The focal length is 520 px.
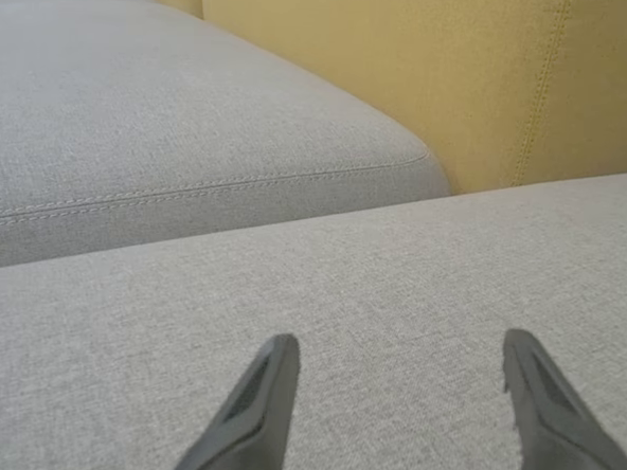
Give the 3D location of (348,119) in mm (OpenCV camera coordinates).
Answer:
(40, -123, 573)

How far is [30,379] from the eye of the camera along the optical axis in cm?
17.7

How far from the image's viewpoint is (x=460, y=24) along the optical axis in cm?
57.5

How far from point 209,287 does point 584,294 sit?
166 mm

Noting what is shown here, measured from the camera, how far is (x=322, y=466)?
13.9cm

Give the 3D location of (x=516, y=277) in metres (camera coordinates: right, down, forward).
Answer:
(0.095, 0.019, 0.232)

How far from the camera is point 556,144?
1.769 ft

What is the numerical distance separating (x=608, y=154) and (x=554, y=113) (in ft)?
0.35

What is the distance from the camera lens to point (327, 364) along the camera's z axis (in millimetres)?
178

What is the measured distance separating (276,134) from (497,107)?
238 millimetres

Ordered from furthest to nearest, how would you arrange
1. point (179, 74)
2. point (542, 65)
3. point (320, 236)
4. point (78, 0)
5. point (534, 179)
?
point (78, 0) > point (179, 74) > point (534, 179) > point (542, 65) > point (320, 236)

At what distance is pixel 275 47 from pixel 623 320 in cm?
92.1

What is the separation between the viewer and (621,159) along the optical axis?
23.04 inches

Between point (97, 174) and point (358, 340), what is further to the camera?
point (97, 174)

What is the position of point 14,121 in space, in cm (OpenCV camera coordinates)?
(-24.3, -9.1, 47.6)

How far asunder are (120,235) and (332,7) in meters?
0.55

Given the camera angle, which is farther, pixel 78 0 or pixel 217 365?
pixel 78 0

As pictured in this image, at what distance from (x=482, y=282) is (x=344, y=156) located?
301 millimetres

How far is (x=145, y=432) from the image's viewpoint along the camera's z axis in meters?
0.15

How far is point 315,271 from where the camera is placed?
9.56 inches

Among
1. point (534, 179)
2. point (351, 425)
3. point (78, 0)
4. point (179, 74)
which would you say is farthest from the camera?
point (78, 0)

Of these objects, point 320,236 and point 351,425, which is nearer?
point 351,425

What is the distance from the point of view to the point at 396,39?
678mm
